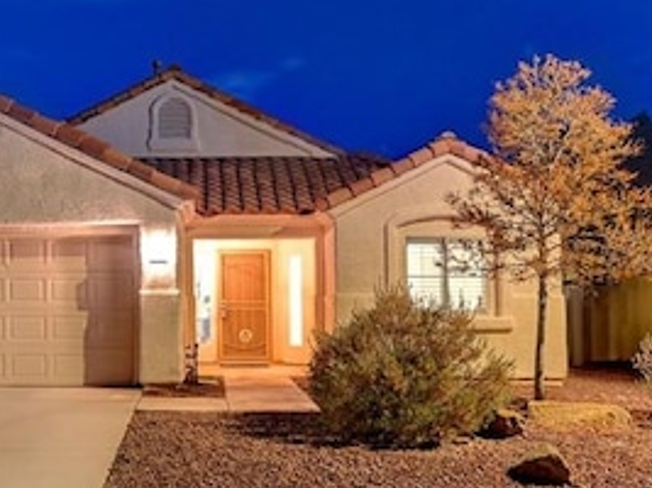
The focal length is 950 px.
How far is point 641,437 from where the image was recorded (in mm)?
10844

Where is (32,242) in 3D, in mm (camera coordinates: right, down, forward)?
(-4513, -37, 14275)

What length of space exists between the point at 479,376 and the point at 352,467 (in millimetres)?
2126

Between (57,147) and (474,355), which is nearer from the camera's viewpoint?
(474,355)

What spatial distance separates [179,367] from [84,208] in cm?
278

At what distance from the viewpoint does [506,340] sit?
1622 cm

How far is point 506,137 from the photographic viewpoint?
41.3 feet

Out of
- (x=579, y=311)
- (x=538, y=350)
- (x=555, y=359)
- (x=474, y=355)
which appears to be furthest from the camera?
(x=579, y=311)

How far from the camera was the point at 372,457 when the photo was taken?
946 centimetres

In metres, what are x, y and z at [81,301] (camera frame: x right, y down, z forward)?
(-3.74, 0.87, 14.25)

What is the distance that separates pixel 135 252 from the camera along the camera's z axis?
47.1 feet

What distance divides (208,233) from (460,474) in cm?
898

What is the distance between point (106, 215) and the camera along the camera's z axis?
14.1 meters

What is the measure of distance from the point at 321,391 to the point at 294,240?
7442 mm

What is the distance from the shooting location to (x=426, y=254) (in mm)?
16337

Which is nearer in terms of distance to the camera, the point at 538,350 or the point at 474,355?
the point at 474,355

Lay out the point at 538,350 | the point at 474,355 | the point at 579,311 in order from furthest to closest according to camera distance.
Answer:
the point at 579,311 > the point at 538,350 > the point at 474,355

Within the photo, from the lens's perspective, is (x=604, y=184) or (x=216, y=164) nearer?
(x=604, y=184)

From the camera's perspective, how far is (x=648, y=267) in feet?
41.0

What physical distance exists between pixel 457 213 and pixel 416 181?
1202mm

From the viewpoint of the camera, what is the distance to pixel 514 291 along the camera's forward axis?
1637 centimetres

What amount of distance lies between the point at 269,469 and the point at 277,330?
31.1 feet

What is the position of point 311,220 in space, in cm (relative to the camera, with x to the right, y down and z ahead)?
(-29, -38, 1652)
